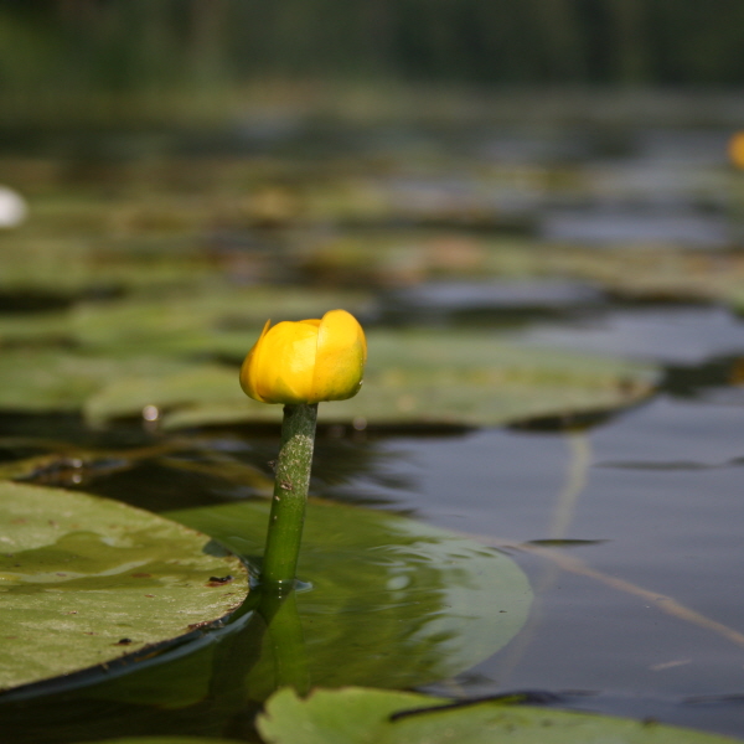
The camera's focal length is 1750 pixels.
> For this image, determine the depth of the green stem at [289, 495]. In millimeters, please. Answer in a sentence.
The green stem at [289, 495] is at a depth of 632 mm.
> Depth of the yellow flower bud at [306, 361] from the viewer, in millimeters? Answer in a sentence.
The camera sees the yellow flower bud at [306, 361] at a depth of 604 mm.
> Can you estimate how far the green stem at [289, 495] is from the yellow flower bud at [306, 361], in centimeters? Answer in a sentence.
In the real scene, the yellow flower bud at [306, 361] and the green stem at [289, 495] are separated by 5.6 cm, point to point.
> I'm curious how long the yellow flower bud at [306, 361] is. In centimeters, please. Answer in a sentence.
The length of the yellow flower bud at [306, 361] is about 4.5 cm.
